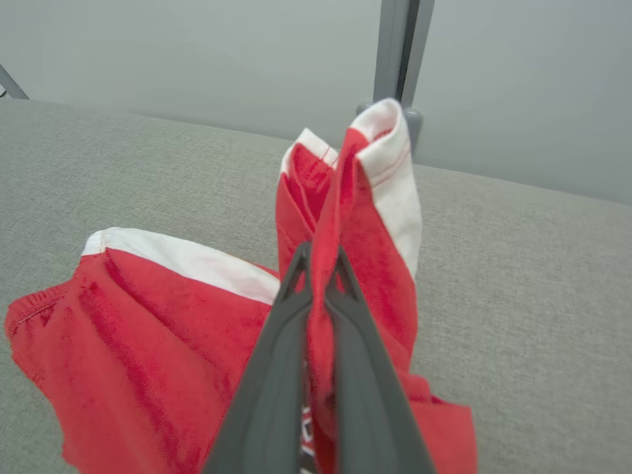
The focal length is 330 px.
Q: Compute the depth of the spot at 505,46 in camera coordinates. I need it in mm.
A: Looks like 400 mm.
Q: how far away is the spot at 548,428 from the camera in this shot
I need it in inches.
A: The depth is 6.3 in.
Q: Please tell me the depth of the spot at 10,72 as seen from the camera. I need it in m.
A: It's 0.808 m away.
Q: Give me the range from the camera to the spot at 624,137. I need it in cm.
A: 42.9 cm from the camera.
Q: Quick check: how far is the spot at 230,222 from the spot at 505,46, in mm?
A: I get 418 mm.
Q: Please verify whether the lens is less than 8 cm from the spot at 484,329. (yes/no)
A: no
